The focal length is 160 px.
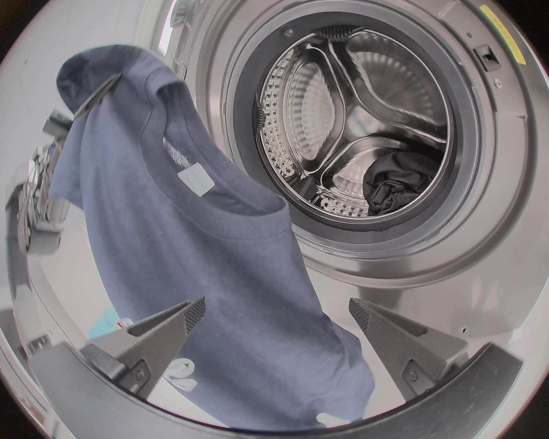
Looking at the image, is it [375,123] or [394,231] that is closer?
[394,231]

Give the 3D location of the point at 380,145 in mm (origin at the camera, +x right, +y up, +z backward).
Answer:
(269, 190, -326)

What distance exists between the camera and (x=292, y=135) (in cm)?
47.2

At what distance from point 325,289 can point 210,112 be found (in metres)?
0.43

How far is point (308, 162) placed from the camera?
50.4cm

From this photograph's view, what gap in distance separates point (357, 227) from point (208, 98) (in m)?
0.34

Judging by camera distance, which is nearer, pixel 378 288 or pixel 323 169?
pixel 378 288

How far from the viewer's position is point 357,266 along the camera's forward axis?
9.52 inches

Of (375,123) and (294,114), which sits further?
(294,114)

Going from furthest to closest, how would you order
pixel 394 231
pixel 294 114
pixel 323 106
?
1. pixel 294 114
2. pixel 323 106
3. pixel 394 231

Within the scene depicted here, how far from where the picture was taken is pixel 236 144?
234 mm

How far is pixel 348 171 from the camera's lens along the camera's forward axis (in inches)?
17.15

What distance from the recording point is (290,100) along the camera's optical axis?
0.41 meters

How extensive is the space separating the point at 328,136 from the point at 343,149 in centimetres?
5.5

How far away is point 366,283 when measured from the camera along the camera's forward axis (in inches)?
9.46

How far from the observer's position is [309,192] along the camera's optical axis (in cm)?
47.4

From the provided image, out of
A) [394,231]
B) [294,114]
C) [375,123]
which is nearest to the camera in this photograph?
[394,231]

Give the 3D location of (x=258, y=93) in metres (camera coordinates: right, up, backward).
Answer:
(-0.026, 0.207, -0.213)

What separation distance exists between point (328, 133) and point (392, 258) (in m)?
0.36

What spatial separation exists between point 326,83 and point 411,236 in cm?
40.8

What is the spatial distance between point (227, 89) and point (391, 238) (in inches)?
11.93

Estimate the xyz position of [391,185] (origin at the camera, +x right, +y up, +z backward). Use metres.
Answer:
(0.210, 0.063, -0.237)

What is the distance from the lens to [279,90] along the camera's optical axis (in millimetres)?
373
